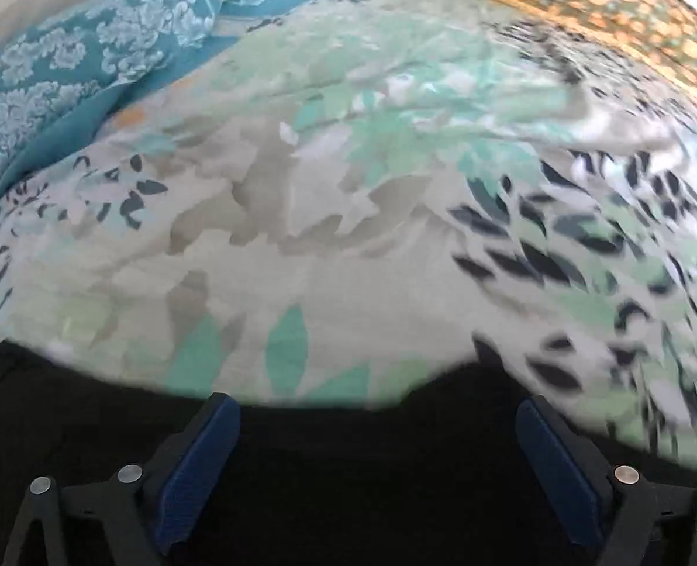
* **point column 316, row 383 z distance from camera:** 18.5 cm
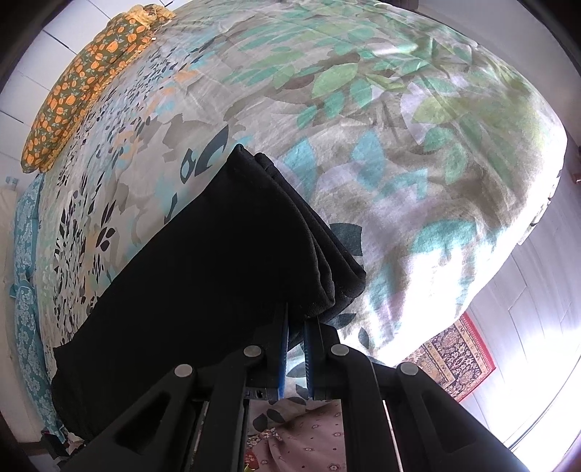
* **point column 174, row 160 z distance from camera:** 21.7 cm
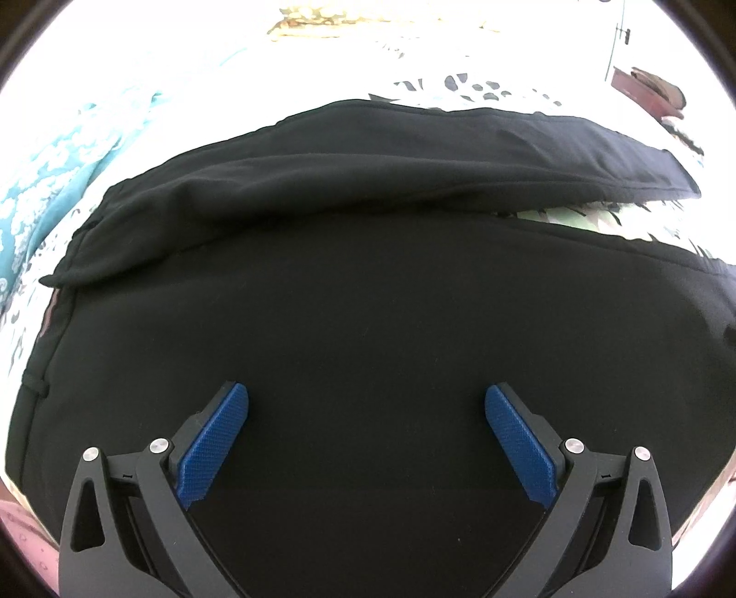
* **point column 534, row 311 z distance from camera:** 12.1 cm
